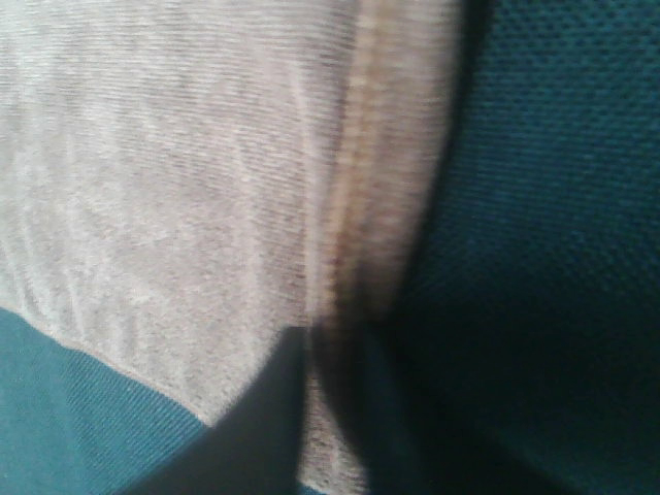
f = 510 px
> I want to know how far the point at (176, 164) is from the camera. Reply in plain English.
Around 0.134 m.
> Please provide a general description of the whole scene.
The photograph is a close view of a pale, greyish-pink piece of fabric with a tan seam or edging, lying on a dark teal woven surface. A dark, blurred shape, possibly part of the gripper, intrudes at the bottom of the frame.
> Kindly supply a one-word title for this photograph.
Fabric
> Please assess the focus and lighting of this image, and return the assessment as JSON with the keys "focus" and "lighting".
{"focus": "partly blurred", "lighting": "uneven, darker towards the lower right"}
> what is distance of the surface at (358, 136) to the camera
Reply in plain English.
Maybe 0.095 m.
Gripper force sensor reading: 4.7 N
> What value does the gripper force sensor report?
The gripper force sensor reports 4.7 N.
